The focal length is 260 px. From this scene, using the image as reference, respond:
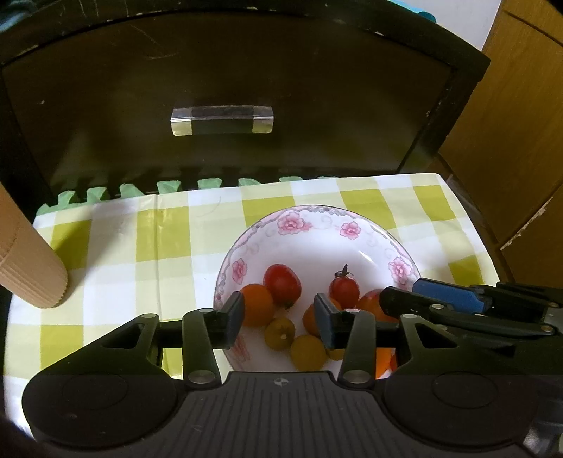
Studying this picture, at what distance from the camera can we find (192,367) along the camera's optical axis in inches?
2.57

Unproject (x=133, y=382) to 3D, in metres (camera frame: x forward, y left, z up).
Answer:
(0.053, 0.038, -0.037)

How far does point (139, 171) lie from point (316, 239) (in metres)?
0.20

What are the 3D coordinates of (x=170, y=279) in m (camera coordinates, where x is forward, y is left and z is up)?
(0.217, 0.098, -0.037)

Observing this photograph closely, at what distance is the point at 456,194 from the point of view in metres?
0.71

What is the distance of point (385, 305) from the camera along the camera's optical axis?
0.519ft

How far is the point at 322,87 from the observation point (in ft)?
0.68

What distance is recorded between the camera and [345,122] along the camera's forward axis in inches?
9.66

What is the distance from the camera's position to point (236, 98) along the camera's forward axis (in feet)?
0.67

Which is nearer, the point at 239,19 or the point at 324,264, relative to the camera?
the point at 239,19

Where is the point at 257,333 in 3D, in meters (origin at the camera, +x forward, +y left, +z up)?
(0.192, 0.018, -0.072)

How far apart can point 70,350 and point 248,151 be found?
261mm

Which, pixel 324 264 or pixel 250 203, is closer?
pixel 324 264

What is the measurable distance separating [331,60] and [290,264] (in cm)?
18.5

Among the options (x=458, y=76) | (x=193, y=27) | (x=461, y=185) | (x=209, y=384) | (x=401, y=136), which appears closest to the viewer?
(x=209, y=384)

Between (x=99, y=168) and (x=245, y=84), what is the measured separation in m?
0.18

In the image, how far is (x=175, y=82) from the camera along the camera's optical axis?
0.587ft

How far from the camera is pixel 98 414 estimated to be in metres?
0.04

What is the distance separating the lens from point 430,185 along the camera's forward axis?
12.80 inches

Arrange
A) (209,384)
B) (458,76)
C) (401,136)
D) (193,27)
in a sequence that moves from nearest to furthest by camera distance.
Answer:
(209,384) < (193,27) < (458,76) < (401,136)

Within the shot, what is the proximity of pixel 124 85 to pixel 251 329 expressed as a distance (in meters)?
0.23

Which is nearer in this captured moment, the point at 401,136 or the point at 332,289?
the point at 332,289

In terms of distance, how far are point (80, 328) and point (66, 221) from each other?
123mm
